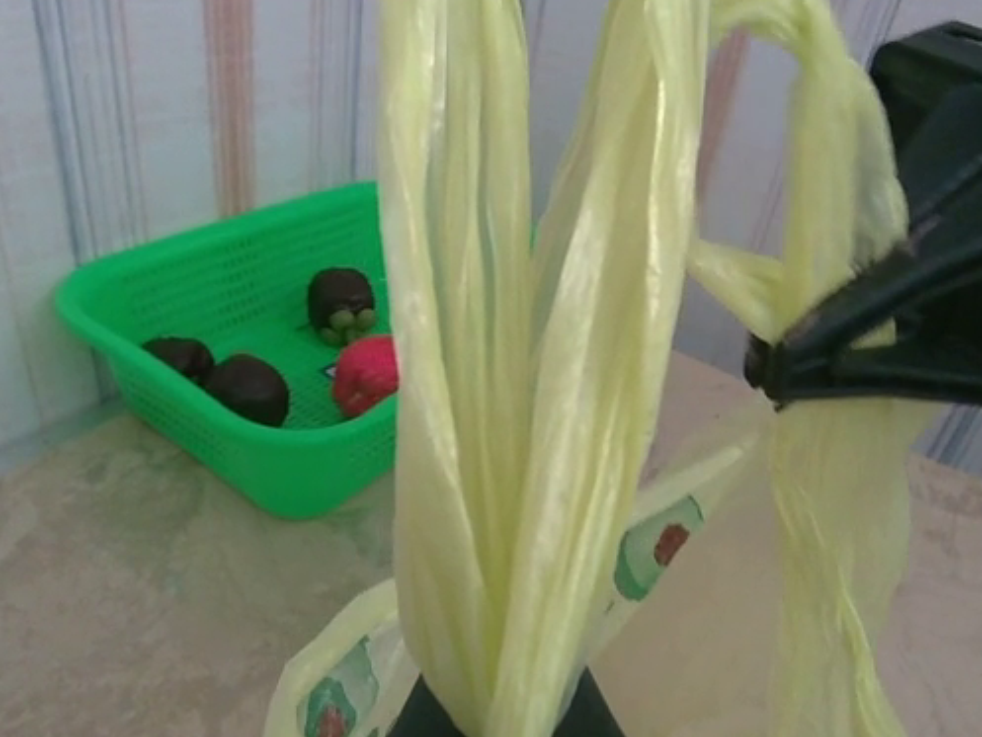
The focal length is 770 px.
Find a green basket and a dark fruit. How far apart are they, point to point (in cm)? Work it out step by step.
Green basket: at (224, 285), depth ~ 62.6 cm
Dark fruit: at (245, 384), depth ~ 51.6 cm
Difference across the image ~ 9.2 cm
Depth difference = 62.6 - 51.6 = 11.0 cm
Straight-line distance = sqrt(difference across the image**2 + depth difference**2) = sqrt(9.2**2 + 11.0**2) = 14.3 cm
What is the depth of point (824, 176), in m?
0.140
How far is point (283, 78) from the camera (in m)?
0.629
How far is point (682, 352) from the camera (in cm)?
80.8
